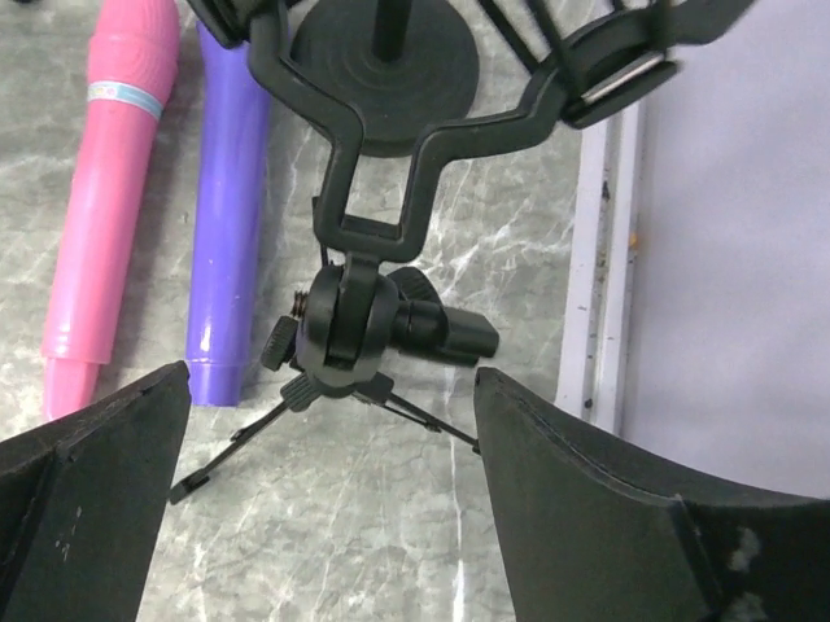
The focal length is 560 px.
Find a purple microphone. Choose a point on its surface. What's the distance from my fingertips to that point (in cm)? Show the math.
Where the fingertips would meet: at (328, 379), depth ≈ 14.9 cm
Purple microphone: at (228, 220), depth ≈ 27.8 cm
Ahead = object depth - fingertip depth = 27.8 - 14.9 = 12.9 cm
Right of the fingertips ≈ -5.4 cm
Down from the fingertips ≈ -6.2 cm
Straight-line distance = sqrt(ahead^2 + right^2 + down^2) = sqrt(12.9^2 + (-5.4)^2 + (-6.2)^2) = 15.3 cm
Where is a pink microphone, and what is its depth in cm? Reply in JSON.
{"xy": [108, 220], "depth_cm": 27.8}
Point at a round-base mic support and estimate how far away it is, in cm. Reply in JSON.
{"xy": [387, 53], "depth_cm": 30.8}
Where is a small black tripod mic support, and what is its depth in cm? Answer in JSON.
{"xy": [359, 325], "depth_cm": 10.4}
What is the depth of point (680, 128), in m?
0.331
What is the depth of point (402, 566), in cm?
28.0
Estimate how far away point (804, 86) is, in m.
0.240
